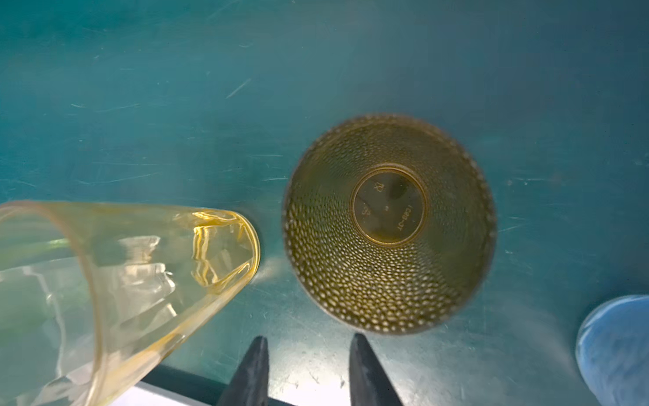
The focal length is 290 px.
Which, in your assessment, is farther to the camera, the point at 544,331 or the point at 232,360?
the point at 232,360

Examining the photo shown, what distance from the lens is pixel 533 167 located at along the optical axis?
0.603 ft

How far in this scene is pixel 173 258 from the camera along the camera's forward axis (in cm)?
12.7

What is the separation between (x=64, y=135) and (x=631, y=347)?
43.7cm

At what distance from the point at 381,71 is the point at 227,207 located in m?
0.147

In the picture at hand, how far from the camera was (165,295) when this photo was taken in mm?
118

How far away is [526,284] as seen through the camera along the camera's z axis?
7.33 inches

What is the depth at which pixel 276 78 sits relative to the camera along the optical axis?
0.715 feet

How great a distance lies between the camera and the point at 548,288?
184 mm

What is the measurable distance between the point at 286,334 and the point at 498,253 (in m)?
0.151

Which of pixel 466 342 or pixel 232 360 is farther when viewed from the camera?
pixel 232 360

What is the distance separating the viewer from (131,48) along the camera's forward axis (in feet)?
0.815

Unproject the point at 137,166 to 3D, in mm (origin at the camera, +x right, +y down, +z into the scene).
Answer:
(-168, -30, 249)

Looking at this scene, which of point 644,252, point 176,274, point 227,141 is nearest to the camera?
point 176,274

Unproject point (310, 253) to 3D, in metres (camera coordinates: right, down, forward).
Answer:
(-0.007, 0.020, 0.125)

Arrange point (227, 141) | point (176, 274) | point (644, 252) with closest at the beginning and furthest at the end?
point (176, 274), point (644, 252), point (227, 141)

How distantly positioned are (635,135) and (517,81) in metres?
0.064

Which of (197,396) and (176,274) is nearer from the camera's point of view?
(176,274)

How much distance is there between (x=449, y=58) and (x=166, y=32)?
0.748ft

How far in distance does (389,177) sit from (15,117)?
0.389 meters

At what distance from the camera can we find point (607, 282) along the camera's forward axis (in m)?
0.178

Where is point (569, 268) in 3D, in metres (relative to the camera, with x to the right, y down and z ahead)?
(0.138, 0.034, 0.181)

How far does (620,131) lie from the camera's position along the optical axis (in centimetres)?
17.4
